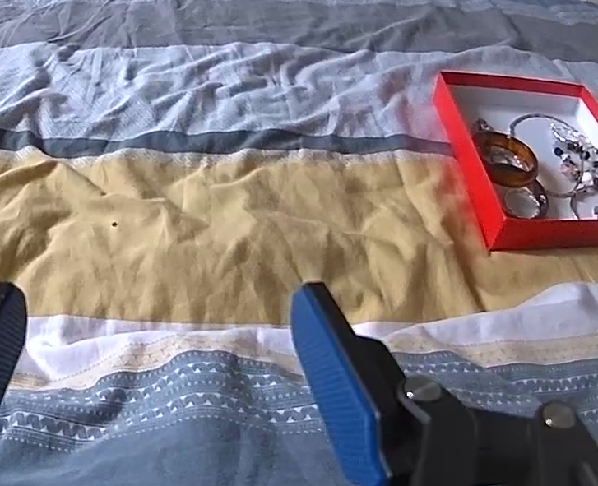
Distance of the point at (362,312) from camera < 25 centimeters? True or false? False.
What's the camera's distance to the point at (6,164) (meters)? The depth is 0.374 meters.
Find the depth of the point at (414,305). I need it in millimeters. Maybe 342 millimeters.
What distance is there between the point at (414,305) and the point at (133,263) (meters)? Estimated: 0.191 meters.
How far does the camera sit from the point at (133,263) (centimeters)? 31.9 centimeters or so.
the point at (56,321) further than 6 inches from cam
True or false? True.
